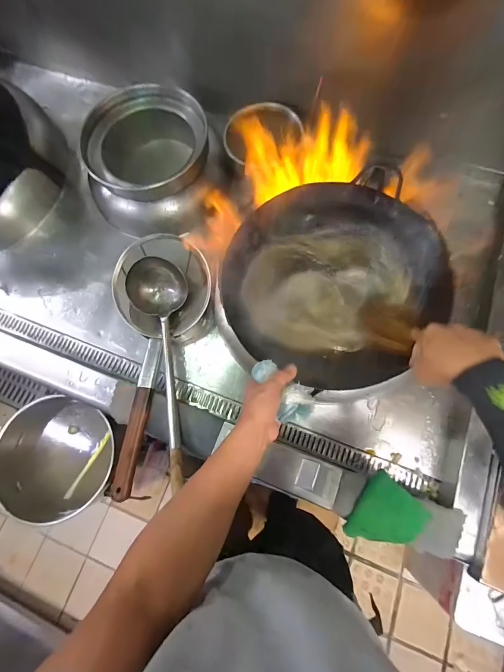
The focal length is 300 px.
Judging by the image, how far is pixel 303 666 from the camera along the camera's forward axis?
0.248 m

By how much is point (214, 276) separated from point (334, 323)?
29.1cm

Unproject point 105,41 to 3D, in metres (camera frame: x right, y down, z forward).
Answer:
(-0.577, -1.156, 1.187)

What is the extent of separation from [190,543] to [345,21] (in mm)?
1072

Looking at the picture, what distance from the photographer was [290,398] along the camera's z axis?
1.554ft

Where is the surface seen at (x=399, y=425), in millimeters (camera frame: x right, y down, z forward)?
(332, 201, 679)

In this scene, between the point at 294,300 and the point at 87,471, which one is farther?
the point at 87,471

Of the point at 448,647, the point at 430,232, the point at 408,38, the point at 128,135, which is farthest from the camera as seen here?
the point at 448,647

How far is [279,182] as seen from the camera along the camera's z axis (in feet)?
2.129

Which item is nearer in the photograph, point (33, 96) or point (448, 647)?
point (33, 96)

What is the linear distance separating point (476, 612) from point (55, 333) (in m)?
1.394

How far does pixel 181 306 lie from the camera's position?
28.30 inches

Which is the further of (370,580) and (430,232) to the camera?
(370,580)

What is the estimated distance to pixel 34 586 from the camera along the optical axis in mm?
1231

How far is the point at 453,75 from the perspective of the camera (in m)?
0.717

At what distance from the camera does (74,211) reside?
898 millimetres

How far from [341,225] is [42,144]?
0.830m

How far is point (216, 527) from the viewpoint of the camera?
37.8 centimetres

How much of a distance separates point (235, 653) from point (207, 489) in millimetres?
153

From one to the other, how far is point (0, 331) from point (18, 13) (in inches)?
43.85

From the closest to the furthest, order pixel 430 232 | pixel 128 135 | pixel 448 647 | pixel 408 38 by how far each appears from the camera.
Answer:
pixel 430 232 → pixel 408 38 → pixel 128 135 → pixel 448 647

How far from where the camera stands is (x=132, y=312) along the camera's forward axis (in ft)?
2.387

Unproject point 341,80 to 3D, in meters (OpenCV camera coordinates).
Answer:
(0.233, -0.662, 0.782)
